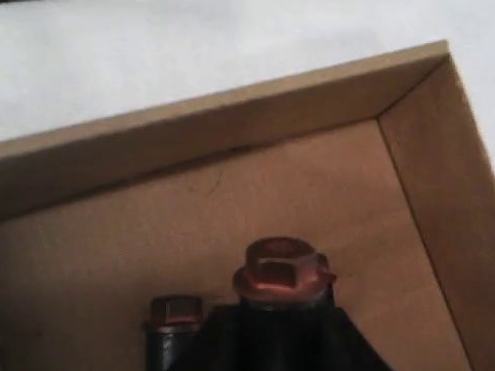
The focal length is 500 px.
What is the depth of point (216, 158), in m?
0.19
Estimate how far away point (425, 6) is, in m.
0.23
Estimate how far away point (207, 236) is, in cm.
18.1
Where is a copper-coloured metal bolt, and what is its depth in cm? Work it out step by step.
Pixel: (285, 272)
Opposite edges: (239, 270), (329, 270)
Size in pixels = 329 - 239 = 90 px
Physical size: about 1.9 cm
Depth = focal length * physical size / size in pixels = 500 * 1.9 / 90 = 10.6 cm
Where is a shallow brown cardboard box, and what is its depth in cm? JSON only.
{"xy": [86, 220], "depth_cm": 17.0}
